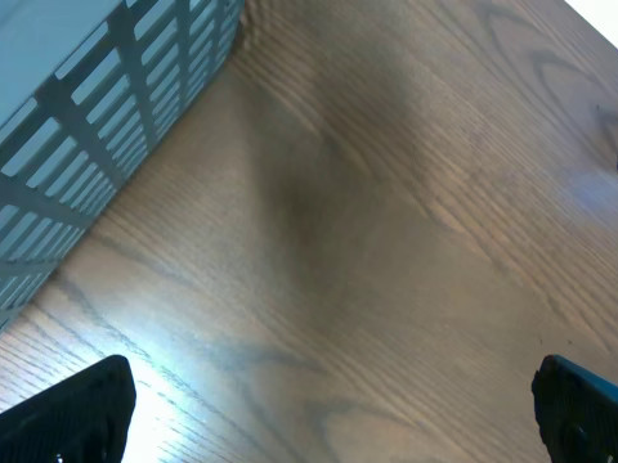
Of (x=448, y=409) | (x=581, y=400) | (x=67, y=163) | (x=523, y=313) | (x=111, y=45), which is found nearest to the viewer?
(x=581, y=400)

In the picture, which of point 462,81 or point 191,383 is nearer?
point 191,383

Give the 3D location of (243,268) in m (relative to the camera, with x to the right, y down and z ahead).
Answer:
(-0.058, 0.033, 0.378)

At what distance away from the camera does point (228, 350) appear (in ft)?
1.200

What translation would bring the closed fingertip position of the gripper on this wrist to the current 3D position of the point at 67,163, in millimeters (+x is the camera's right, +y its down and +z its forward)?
(-122, -67, 115)

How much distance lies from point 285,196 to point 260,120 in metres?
0.076

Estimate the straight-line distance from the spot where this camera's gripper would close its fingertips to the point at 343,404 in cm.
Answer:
31.3

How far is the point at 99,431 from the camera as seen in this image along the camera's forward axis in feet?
0.278

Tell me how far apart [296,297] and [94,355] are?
17.1 cm

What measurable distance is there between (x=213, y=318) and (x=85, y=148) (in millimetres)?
192

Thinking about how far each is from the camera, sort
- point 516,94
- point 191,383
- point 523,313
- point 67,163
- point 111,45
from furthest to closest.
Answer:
point 516,94, point 523,313, point 191,383, point 67,163, point 111,45

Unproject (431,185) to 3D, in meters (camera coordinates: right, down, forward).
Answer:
(0.128, -0.047, 0.428)

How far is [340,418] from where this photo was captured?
0.379 m

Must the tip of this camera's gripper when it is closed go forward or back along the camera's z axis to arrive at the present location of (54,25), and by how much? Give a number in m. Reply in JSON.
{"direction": "forward", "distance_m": 0.041}

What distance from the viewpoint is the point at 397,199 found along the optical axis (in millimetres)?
417

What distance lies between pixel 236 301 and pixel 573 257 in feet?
1.224

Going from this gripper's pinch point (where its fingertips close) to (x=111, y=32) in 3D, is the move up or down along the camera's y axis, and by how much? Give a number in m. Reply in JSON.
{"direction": "up", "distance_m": 0.108}

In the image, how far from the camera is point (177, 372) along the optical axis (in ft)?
1.166

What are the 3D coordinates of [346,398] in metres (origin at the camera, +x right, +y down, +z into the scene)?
(0.035, 0.153, 0.382)

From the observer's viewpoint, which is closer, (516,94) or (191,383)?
(191,383)

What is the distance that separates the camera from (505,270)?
0.434m

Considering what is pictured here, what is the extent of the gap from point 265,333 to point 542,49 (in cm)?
45.5

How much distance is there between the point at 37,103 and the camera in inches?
5.81

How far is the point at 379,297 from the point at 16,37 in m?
0.335

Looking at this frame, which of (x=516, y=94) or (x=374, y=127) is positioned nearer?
(x=374, y=127)

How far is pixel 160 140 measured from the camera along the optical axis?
371 millimetres

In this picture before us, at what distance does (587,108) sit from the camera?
0.485m
